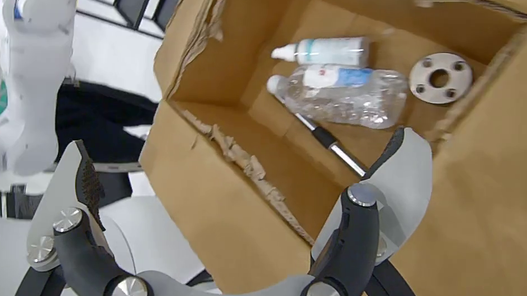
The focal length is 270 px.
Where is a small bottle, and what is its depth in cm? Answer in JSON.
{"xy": [326, 50], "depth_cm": 36.2}
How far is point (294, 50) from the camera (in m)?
0.400
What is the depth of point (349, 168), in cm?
36.3
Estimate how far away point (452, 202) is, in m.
0.188
